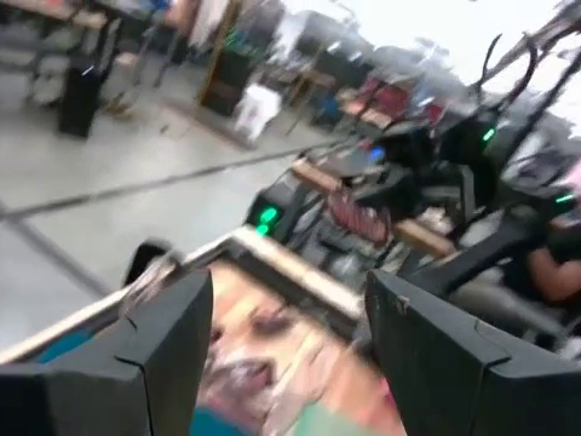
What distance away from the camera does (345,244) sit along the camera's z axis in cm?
288.1

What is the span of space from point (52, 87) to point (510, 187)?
410.9cm

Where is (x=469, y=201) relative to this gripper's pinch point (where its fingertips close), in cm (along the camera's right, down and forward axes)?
(18.6, -3.7, 31.8)

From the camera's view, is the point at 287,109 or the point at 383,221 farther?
the point at 287,109

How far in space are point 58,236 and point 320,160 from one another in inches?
56.13

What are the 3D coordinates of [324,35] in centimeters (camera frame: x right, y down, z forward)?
(42.9, -231.7, 504.1)

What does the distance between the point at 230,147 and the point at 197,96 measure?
135.2cm

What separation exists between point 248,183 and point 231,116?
198.3 centimetres

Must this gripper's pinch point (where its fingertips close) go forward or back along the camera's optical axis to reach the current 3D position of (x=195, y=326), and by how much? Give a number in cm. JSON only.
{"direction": "back", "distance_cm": 2.9}

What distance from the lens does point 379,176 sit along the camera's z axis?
503mm

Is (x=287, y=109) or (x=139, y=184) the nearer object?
(x=139, y=184)

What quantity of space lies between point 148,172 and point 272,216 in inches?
55.00

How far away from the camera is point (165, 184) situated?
121.51 inches

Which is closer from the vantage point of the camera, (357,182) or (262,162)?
(357,182)

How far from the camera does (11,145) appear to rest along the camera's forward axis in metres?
2.534

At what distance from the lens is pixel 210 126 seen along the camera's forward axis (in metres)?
5.155

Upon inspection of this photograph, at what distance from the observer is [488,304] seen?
1959 mm

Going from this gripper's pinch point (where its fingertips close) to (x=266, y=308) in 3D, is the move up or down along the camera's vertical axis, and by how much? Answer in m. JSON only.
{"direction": "down", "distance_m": 0.147}

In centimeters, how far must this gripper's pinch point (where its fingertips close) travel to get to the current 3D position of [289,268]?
76.9

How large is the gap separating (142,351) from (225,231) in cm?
283.3

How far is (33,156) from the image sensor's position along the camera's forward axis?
8.387 feet

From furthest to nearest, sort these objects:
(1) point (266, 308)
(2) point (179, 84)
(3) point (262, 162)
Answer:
(2) point (179, 84) > (3) point (262, 162) > (1) point (266, 308)

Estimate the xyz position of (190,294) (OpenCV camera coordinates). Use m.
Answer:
(-0.022, 0.017, 0.083)

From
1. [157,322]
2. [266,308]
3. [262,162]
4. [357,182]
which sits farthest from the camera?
[262,162]

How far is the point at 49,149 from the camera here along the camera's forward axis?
274.0 centimetres

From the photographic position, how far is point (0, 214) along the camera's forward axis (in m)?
1.900

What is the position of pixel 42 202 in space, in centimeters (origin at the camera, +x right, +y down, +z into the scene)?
(-143.9, -8.8, 215.7)
